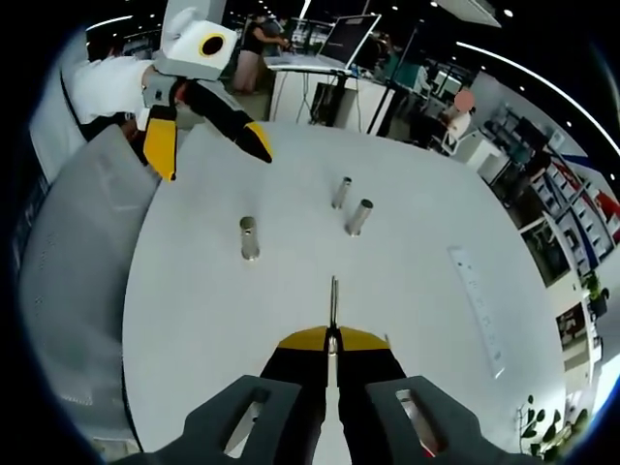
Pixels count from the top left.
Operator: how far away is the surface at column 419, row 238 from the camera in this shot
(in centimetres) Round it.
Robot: 37 cm from the camera.
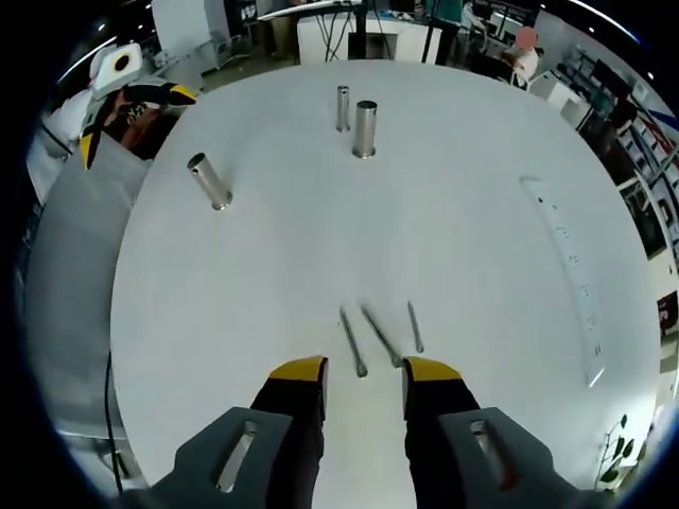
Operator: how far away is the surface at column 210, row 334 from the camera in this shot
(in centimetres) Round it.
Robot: 15 cm from the camera.
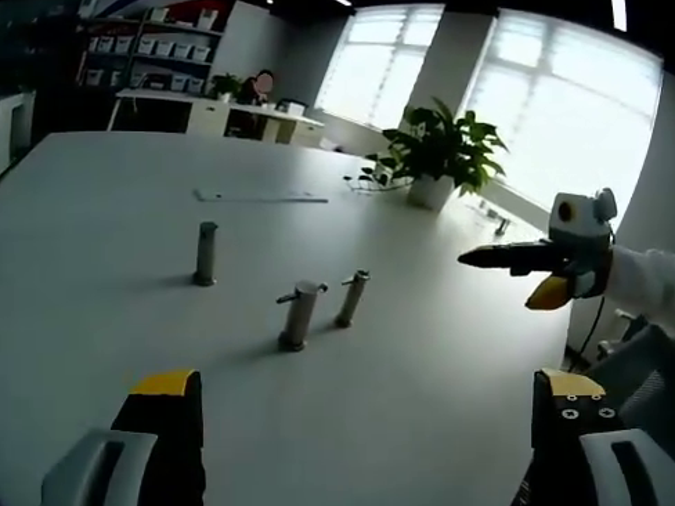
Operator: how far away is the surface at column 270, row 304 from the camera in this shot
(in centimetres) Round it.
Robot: 30 cm from the camera.
